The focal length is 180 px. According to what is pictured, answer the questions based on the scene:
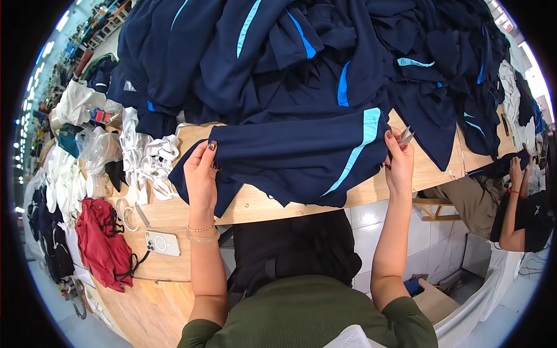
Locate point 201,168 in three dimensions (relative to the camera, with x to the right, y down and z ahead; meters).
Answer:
(-0.142, -0.009, 0.272)

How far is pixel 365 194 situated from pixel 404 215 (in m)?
0.14

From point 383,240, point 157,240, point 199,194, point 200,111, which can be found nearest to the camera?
point 199,194

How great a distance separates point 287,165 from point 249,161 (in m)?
0.07

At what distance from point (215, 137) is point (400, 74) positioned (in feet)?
1.71

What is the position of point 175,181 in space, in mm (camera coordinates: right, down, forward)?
(-305, 20, 419)

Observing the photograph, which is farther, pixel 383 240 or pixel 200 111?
pixel 200 111

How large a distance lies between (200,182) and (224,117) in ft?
0.66

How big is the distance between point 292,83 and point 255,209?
301mm

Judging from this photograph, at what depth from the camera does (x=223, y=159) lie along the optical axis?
306mm

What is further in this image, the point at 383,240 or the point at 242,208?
the point at 242,208

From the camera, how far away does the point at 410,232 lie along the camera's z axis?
3.820 ft

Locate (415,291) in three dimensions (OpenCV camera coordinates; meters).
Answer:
(1.193, 1.093, 1.044)

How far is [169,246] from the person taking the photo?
0.45 meters

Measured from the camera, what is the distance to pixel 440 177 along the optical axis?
1.384 feet

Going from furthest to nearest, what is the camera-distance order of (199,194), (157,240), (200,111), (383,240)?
(157,240)
(200,111)
(383,240)
(199,194)

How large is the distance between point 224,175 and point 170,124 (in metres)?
0.22

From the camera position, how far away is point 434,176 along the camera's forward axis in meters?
0.42

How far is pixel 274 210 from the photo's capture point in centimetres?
42.8

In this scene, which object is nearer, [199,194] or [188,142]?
[199,194]

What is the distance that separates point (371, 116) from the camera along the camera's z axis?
277 millimetres

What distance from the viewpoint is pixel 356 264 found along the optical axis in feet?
1.44

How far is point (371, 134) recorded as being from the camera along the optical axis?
0.28 m
